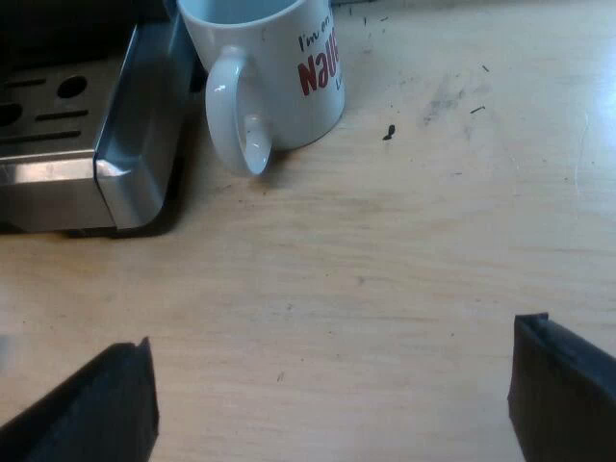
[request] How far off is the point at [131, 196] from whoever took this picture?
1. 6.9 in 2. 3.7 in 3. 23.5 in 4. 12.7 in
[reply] 4
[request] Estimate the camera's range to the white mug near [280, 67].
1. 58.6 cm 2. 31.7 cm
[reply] 2
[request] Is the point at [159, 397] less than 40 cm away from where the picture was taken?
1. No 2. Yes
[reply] 2
